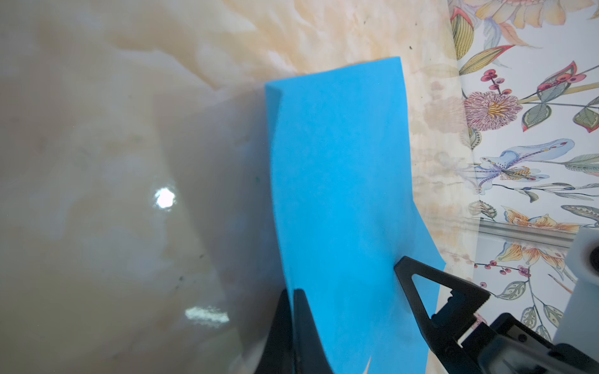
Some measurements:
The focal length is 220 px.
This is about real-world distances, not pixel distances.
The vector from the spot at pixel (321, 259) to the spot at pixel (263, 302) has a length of 36 millimetres.
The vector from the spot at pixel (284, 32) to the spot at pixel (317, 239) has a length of 88 millimetres.
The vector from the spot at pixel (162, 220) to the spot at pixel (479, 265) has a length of 868 millimetres.
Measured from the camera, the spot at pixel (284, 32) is 87 millimetres away.
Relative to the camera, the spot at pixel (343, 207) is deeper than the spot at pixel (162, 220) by 62 millimetres.
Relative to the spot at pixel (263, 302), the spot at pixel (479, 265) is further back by 580 millimetres.
